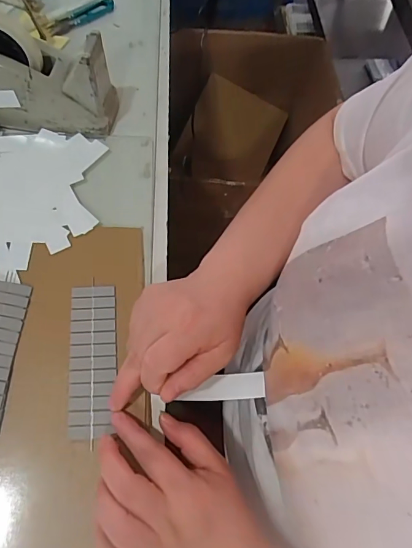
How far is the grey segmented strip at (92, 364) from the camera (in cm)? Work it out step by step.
Opposite edges: (95, 286), (91, 443)
True size: about 13.4 cm
Size in the image = sqrt((95 - 91)^2 + (443 - 286)^2) = 157 px
Focal length: about 420 px
Distance from the camera = focal length * true size / size in the image = 420 * 13.4 / 157 = 35.8 cm
